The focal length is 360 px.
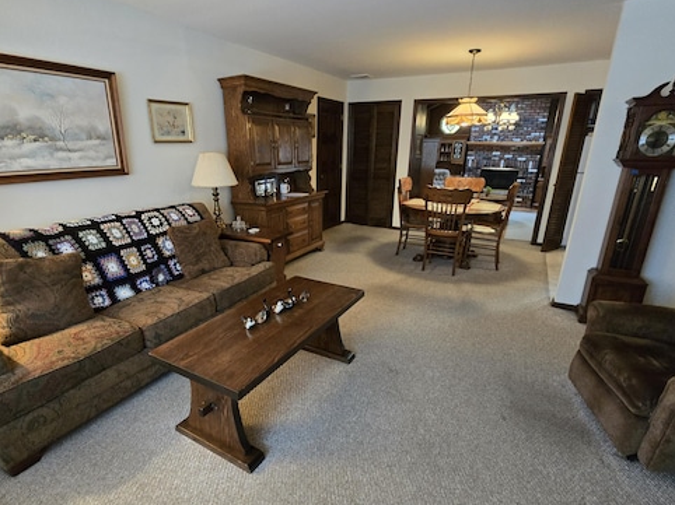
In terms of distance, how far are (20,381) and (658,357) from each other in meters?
2.94

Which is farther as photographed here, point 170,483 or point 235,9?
point 235,9

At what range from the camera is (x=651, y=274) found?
303 centimetres

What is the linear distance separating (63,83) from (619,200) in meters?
4.01

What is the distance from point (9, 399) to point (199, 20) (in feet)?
9.84

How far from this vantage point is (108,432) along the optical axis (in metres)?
1.66

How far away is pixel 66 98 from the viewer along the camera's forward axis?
90.6 inches

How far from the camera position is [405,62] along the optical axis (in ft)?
15.2

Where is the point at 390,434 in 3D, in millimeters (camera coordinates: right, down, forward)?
(251, 921, 1786)

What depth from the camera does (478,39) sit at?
12.1 feet

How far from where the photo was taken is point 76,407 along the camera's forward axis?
62.8 inches

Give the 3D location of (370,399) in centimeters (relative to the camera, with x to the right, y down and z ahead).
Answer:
(17, 85, 203)

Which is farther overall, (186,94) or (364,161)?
(364,161)

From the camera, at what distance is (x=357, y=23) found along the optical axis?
310 centimetres

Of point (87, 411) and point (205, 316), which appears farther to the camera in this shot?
point (205, 316)

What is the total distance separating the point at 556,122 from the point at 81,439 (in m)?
5.98

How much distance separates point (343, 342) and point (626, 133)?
2.47 meters

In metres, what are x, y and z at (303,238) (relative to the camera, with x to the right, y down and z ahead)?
(-0.47, -0.16, 4.49)

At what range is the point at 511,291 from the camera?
12.2 feet

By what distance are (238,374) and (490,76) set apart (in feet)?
17.7

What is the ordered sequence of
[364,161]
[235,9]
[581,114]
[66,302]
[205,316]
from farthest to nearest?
[364,161]
[581,114]
[235,9]
[205,316]
[66,302]

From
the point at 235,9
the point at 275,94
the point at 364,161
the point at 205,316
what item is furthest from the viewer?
the point at 364,161

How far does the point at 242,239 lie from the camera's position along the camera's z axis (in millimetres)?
3132
